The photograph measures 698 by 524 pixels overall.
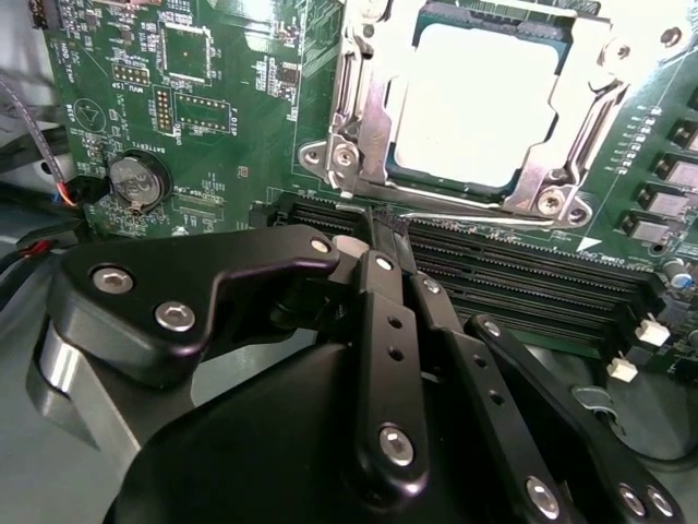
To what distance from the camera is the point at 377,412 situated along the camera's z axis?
69 mm

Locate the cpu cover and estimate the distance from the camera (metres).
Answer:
(366, 110), 0.134 metres

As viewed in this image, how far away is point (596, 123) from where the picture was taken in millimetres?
127

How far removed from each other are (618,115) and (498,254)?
5.8 centimetres

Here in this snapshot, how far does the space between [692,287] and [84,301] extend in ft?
0.622

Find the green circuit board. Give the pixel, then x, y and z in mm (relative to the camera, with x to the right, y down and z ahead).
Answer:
(208,130), at (-50, -46, 154)

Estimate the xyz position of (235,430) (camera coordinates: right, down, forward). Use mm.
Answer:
(-17, 26, 64)

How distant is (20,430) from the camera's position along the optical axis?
12.6cm

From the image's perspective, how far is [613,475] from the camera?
0.264ft

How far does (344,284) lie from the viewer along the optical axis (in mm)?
114

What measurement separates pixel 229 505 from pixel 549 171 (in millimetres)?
128

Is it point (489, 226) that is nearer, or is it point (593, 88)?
point (593, 88)

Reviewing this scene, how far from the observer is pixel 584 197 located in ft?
0.474

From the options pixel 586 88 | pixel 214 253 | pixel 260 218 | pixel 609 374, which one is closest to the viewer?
pixel 214 253

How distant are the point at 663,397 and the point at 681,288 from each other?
52 mm

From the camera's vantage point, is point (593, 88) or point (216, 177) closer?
point (593, 88)

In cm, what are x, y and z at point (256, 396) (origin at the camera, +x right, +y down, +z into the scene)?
(-1.5, 2.3, 7.1)

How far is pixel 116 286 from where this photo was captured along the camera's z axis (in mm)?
73

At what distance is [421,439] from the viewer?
68mm
